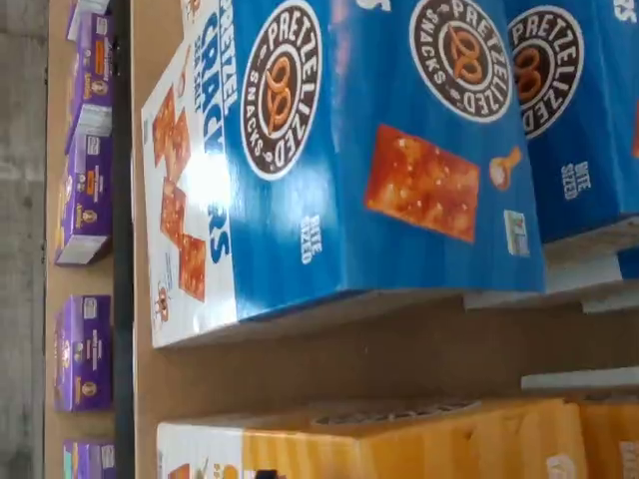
[request] Which one is deeper in the image, point (588,336) or point (139,328)?
[reply] point (588,336)
[request] Depth of point (296,46) from the viewer? Use m.
[reply] 0.187m
[request] Point (23,274) vs point (163,387), which is nearer the lens?
[reply] point (163,387)
[request] What is the true 3D distance from point (368,172) to point (416,83)? Use m.
[reply] 0.032m
[request] At what distance from the camera does point (416,83) appear? Use m.
[reply] 0.169m
[request] What depth does the camera see point (368,172) at? Use m.
[reply] 0.158m
